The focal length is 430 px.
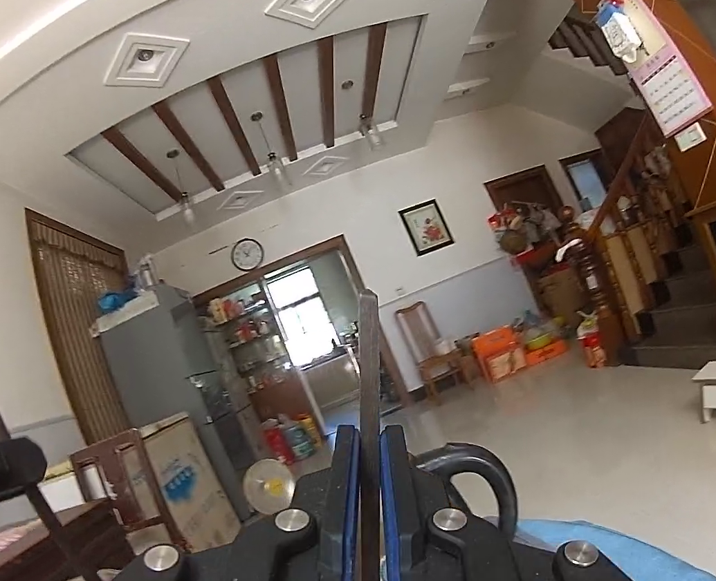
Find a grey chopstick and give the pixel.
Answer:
(369, 348)

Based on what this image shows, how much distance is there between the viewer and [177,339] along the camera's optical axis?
107.66 inches

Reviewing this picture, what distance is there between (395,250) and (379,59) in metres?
2.258

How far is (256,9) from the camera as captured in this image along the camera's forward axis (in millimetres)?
1870

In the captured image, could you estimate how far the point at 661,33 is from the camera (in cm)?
123.6

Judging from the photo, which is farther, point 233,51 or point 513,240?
point 513,240

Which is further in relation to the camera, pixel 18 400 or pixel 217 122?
pixel 217 122

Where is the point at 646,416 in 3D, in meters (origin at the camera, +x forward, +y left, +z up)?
(1.687, -1.431, -0.595)

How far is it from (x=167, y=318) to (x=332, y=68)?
2121mm

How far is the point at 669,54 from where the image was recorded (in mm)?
1257

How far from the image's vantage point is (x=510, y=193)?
4836 mm

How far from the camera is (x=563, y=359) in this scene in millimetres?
3495

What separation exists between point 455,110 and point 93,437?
4860mm

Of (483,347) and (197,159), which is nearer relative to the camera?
(197,159)

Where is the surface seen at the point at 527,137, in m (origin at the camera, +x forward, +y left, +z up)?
(4.953, -2.168, 2.019)

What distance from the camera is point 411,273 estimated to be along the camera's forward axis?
4.681 meters

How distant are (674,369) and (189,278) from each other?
15.241 ft

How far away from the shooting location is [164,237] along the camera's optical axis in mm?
4334
